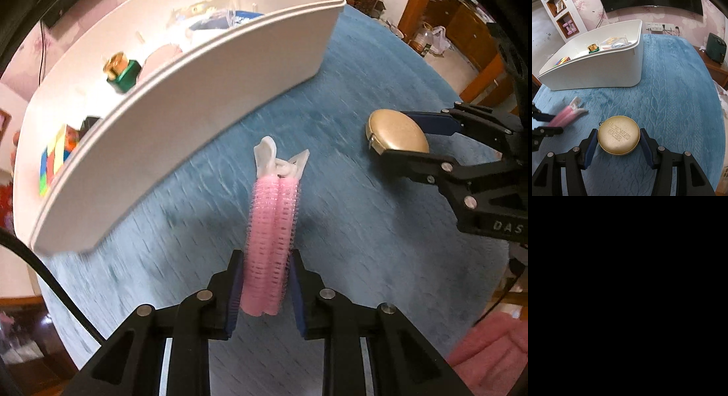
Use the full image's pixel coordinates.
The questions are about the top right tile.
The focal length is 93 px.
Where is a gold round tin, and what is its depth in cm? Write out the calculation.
Location: (619, 135)
Endpoints: (597, 135), (640, 135)
Apparent size = 640 - 597 = 43 px
Real size: about 4.7 cm
Distance = focal length * real size / apparent size = 93 * 4.7 / 43 = 10.2 cm
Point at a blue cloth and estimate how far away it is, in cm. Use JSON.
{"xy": [678, 90], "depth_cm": 13.9}
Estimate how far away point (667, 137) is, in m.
0.110
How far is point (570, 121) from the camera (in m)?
0.163
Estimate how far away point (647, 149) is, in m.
0.074
